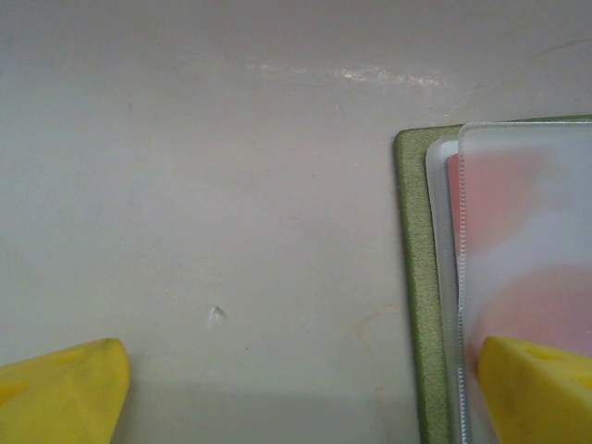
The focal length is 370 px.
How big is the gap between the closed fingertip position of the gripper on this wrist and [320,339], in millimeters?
11

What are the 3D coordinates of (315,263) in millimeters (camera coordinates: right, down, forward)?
(6, 12, 105)

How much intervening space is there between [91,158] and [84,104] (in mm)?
17

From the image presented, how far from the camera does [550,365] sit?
72mm

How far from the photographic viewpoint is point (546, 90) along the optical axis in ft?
0.362

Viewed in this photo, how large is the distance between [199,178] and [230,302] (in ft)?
0.121

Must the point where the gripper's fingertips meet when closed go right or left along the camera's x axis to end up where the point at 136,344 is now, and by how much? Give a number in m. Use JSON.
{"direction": "left", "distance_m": 0.047}

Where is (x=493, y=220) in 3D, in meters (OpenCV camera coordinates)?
(0.055, 0.000, 0.101)

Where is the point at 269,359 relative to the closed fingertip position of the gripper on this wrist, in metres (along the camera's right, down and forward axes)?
(-0.009, 0.004, 0.009)

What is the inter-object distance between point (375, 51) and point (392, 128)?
0.025 m

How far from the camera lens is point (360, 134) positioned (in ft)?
0.355

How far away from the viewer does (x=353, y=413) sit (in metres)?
0.101

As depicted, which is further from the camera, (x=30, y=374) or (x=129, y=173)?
(x=129, y=173)

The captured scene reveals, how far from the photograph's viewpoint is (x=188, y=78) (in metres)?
0.109

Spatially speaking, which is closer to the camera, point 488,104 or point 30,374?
point 30,374

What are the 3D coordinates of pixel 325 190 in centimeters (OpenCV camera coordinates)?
(0.8, -0.9, 10.7)

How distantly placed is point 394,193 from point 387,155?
0.012 m

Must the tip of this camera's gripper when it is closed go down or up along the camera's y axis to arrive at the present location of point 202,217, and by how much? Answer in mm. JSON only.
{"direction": "up", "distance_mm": 36}

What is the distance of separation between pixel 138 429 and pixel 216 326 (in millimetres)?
36

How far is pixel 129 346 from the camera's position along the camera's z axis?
10.2 centimetres

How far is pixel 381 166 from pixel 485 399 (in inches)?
2.65

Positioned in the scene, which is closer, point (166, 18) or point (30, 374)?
point (30, 374)

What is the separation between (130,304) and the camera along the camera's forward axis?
0.103m

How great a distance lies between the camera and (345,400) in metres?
0.102

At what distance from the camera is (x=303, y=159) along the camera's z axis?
0.107m
